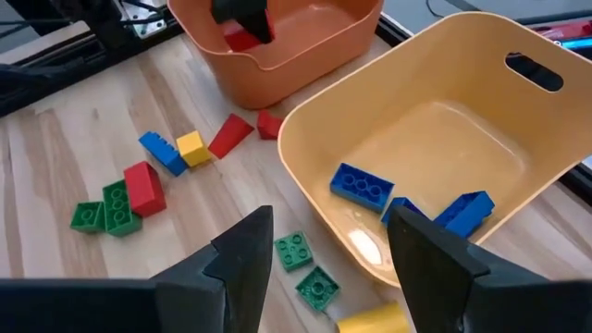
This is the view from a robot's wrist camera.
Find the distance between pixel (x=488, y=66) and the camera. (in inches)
13.3 in or so.

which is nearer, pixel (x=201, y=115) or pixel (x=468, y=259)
It's pixel (x=468, y=259).

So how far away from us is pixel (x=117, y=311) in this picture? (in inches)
Approximately 1.4 in.

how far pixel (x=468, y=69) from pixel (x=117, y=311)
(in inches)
I'd say 16.3 in.

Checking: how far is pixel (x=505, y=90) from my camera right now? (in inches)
It's 13.2 in away.

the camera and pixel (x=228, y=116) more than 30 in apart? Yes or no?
No

